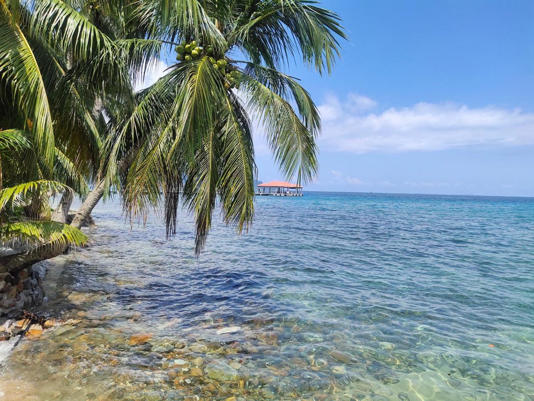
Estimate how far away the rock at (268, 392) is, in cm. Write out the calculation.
Endpoints: (261, 393), (274, 393)
Real size: about 16.6 cm
Apparent size = 274 - 261 = 13 px
Focal length: about 320 px
Depth = focal length * real size / apparent size = 320 * 16.6 / 13 = 408.6 cm
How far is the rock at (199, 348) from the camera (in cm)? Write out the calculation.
Endpoints: (189, 347), (207, 348)
Real size: about 29.7 cm
Apparent size = sqrt((207 - 189)^2 + (348 - 347)^2) = 18 px
Depth = focal length * real size / apparent size = 320 * 29.7 / 18 = 528.0 cm
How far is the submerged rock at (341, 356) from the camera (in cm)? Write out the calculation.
Endpoints: (330, 352), (350, 361)
Real size: about 35.0 cm
Apparent size = sqrt((350 - 330)^2 + (361 - 352)^2) = 22 px
Depth = focal length * real size / apparent size = 320 * 35.0 / 22 = 509.1 cm
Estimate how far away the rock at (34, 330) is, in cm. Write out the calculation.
Endpoints: (26, 332), (43, 332)
Real size: about 27.5 cm
Apparent size = 43 - 26 = 17 px
Depth = focal length * real size / apparent size = 320 * 27.5 / 17 = 517.6 cm
